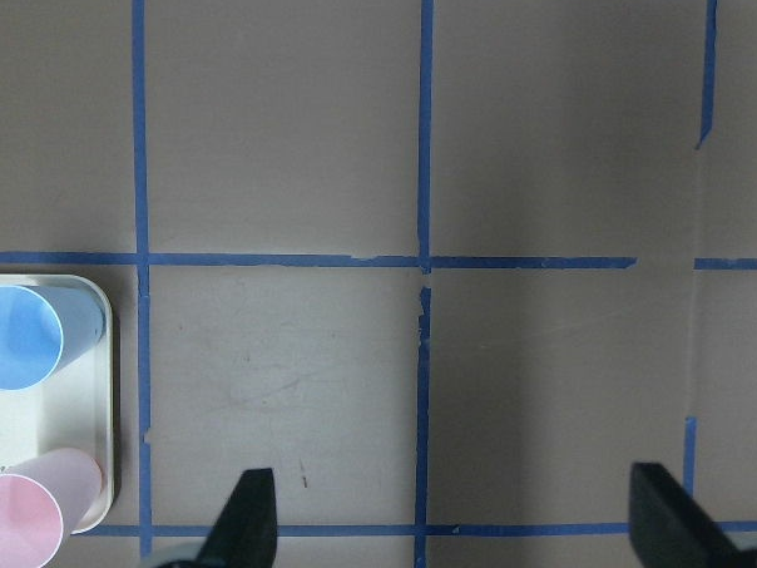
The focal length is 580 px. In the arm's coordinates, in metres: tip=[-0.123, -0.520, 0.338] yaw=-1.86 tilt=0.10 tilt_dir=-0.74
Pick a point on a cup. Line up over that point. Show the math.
Cup: pixel (63, 336)
Where the gripper would land: (405, 327)
Gap right in the image ≈ -0.246 m
Gap up in the image ≈ 0.010 m
Image right, in the arm's axes = (cos(yaw), sin(yaw)) = (cos(-1.86), sin(-1.86)) = (-0.285, -0.958)
Image up, in the arm's axes = (-sin(yaw), cos(yaw)) = (0.958, -0.285)
Move = gap right × image right + gap up × image up = -0.246 × (-0.285, -0.958) + 0.010 × (0.958, -0.285) = (0.080, 0.233) m
Target = tip + move = (-0.123, -0.520) + (0.080, 0.233) = (-0.043, -0.287) m
Length of the move = √(0.080² + 0.233²) = 0.246 m
Lined up already (within 0.02 m)? 0.246 ≥ 0.02, so no
